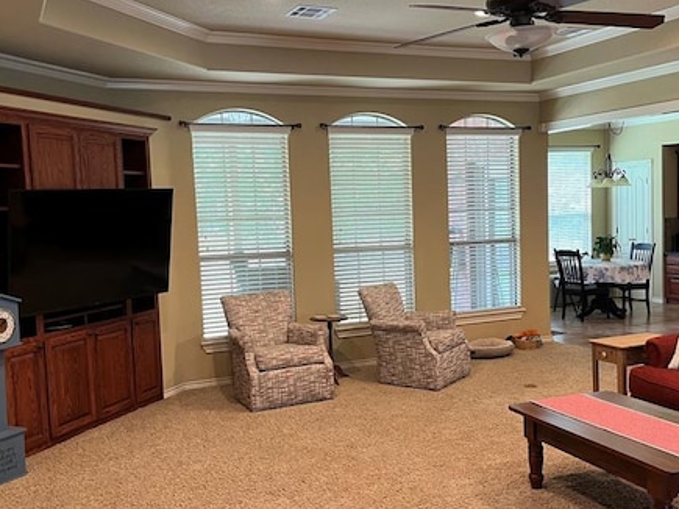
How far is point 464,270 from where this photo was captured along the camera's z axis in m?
7.89

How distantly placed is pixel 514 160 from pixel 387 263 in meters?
1.94

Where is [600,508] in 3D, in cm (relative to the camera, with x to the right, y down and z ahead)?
(137, 133, 377)

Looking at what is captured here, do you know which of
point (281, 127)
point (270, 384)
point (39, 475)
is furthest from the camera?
point (281, 127)

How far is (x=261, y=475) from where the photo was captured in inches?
174

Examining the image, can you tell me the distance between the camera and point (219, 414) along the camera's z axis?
576cm

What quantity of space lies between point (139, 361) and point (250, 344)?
36.5 inches

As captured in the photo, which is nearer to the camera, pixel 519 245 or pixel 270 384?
pixel 270 384

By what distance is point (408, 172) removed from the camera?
7.53 m

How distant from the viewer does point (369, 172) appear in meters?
7.35

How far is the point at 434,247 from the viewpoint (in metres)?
7.68

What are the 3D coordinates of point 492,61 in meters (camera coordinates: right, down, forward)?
(1.54, -1.94, 7.24)

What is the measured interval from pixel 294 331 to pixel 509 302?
2.90 m

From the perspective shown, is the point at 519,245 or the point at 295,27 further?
the point at 519,245

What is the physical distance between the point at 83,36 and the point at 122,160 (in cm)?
136

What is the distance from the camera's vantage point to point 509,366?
7102 mm

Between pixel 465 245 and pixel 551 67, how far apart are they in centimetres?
204

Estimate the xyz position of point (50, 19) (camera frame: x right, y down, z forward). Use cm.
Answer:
(-176, -143, 441)

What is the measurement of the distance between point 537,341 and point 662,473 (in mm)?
4943

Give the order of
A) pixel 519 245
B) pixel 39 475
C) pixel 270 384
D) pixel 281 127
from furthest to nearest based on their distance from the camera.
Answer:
pixel 519 245
pixel 281 127
pixel 270 384
pixel 39 475

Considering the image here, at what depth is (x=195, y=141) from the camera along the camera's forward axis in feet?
21.5

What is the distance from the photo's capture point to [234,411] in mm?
5826

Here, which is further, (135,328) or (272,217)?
(272,217)
